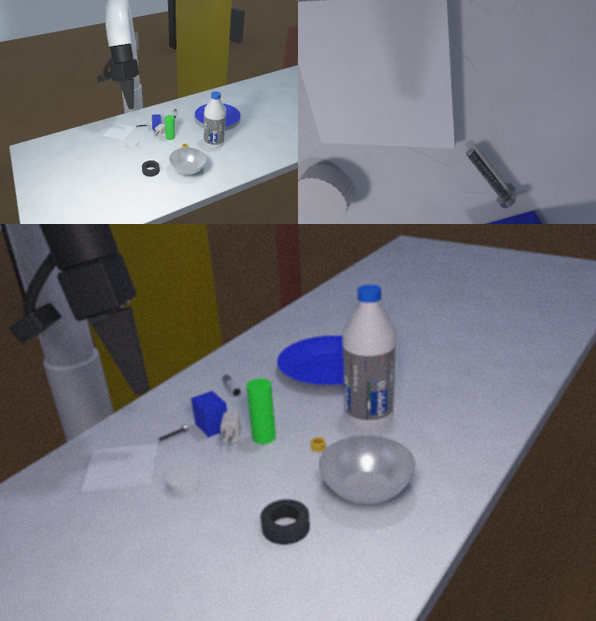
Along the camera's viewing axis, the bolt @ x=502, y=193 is 20.6 centimeters out.
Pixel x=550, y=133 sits 19.1 centimeters from the camera.
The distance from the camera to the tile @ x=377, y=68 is 18.1 centimeters.
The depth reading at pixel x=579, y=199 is 20.9 centimeters.
